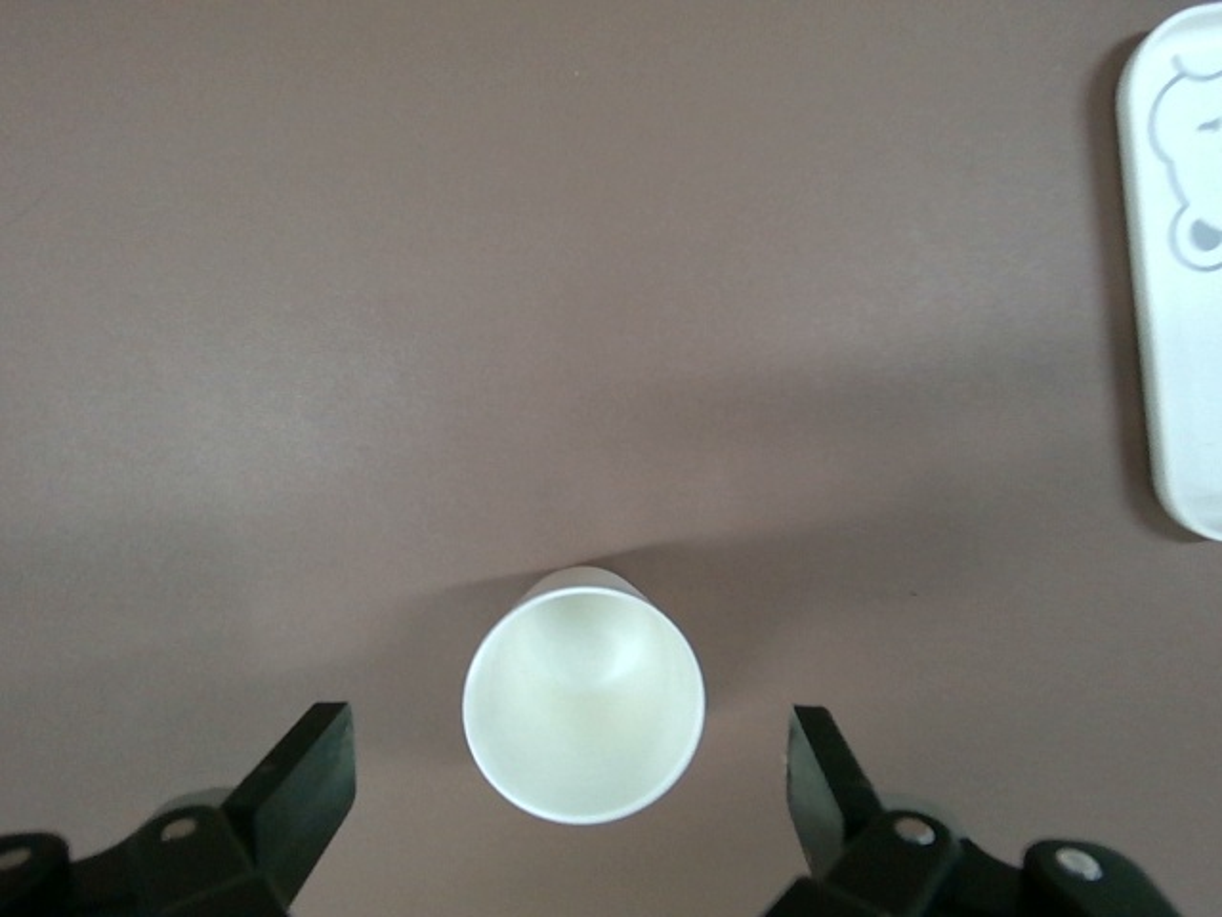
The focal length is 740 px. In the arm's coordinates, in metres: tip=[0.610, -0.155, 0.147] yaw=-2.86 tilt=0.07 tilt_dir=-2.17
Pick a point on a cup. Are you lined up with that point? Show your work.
Cup: at (583, 703)
Where the gripper would land: (575, 599)
Error right in the image ≈ 0.002 m
Error up in the image ≈ -0.043 m
Image right, in the arm's axes = (cos(yaw), sin(yaw)) = (cos(-2.86), sin(-2.86)) = (-0.961, -0.278)
Image up, in the arm's axes = (-sin(yaw), cos(yaw)) = (0.278, -0.961)
Move = error right * image right + error up * image up = 0.002 * (-0.961, -0.278) + (-0.043) * (0.278, -0.961) = (-0.014, 0.041) m
Target = tip + move = (0.610, -0.155) + (-0.014, 0.041) = (0.596, -0.114) m
Length of the move = sqrt((-0.014)^2 + 0.041^2) = 0.043 m
Lined up (within 0.02 m)? 0.043 >= 0.02, so no
